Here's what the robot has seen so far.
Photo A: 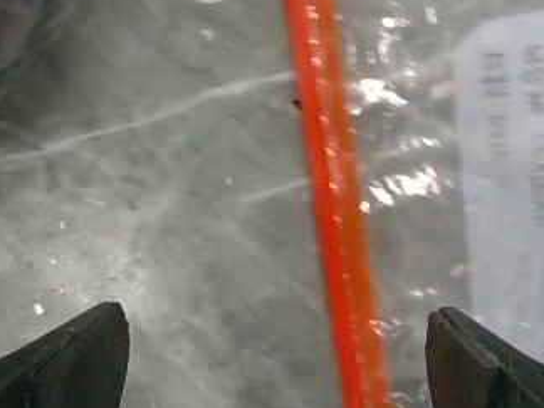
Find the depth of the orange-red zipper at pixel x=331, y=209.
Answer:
18.2 cm
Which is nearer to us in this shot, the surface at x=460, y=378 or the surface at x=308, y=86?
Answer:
the surface at x=460, y=378
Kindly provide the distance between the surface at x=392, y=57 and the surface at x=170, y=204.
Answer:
7.3 cm
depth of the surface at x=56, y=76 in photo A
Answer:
19.0 cm
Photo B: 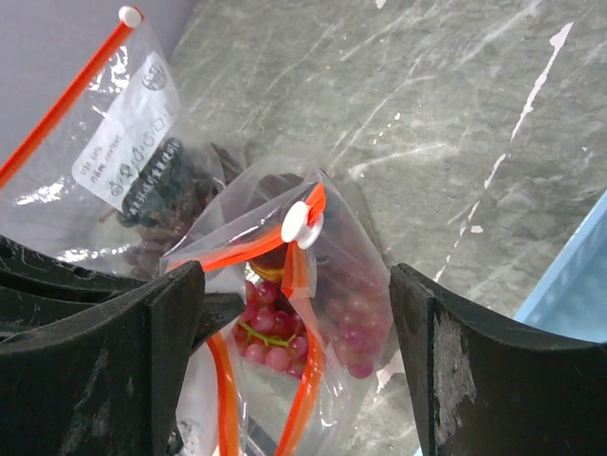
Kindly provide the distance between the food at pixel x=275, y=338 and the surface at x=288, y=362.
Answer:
2.0 cm
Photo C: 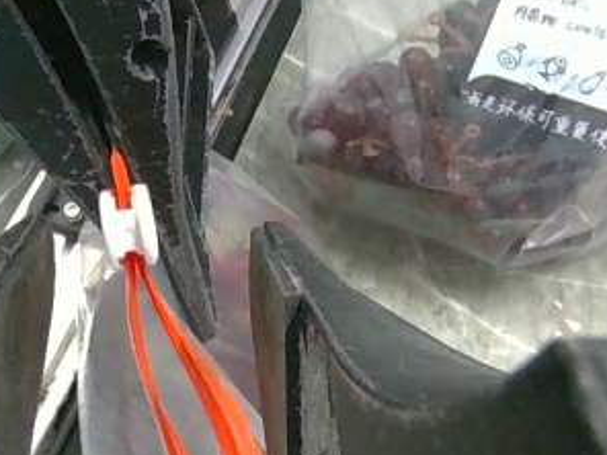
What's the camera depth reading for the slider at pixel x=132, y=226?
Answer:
15.5 cm
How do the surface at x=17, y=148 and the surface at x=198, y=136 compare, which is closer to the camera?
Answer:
the surface at x=198, y=136
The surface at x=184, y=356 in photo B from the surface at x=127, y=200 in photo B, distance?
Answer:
25.0 cm
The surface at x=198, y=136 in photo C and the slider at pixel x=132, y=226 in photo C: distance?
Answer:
5.8 cm
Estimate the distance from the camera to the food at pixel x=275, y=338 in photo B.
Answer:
28.0 cm
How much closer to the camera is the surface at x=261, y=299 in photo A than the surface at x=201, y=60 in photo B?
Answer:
34.0 cm
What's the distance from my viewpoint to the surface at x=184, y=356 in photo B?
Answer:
12.5 cm
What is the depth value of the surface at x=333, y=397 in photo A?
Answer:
18.5 cm
